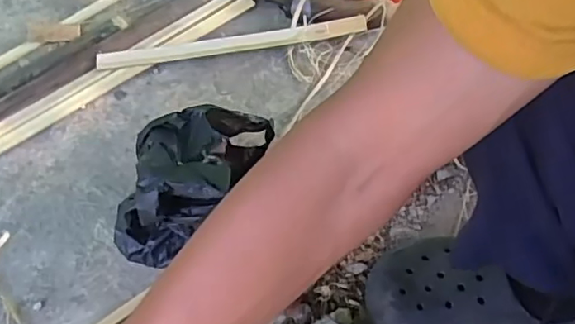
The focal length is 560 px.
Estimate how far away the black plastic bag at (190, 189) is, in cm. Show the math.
Endpoints: (254, 114), (128, 260)
Real size ≈ 21.9 cm
Size in pixels = √((254 - 128)² + (260 - 114)²) = 193 px
Depth = focal length · real size / size in pixels = 560 · 21.9 / 193 = 63.5 cm
